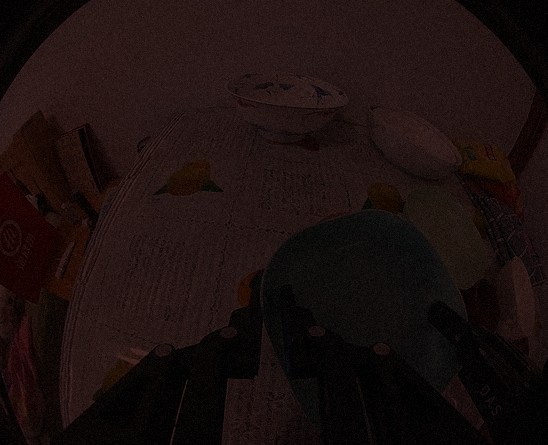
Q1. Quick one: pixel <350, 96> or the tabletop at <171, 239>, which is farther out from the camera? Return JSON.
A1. {"estimate": "pixel <350, 96>"}

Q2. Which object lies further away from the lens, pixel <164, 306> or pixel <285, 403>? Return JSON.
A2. {"estimate": "pixel <164, 306>"}

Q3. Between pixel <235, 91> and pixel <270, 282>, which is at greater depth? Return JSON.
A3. {"estimate": "pixel <235, 91>"}

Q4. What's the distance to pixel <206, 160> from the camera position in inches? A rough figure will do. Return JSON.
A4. {"estimate_in": 10}

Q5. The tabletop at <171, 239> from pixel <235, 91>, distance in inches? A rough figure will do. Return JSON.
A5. {"estimate_in": 10}

